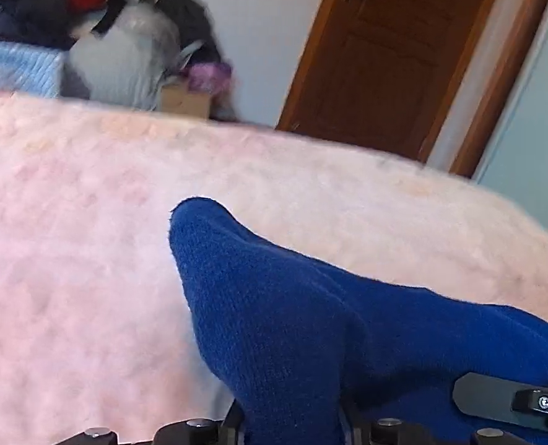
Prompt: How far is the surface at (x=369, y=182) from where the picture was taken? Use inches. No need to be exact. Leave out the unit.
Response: 24

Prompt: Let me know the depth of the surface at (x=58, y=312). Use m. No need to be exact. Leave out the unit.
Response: 0.25

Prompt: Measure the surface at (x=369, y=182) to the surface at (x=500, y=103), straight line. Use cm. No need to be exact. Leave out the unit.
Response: 98

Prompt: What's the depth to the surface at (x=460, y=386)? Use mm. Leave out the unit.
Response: 174

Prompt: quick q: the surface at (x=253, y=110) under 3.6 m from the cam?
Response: yes

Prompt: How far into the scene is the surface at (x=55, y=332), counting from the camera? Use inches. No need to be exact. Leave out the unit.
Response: 9

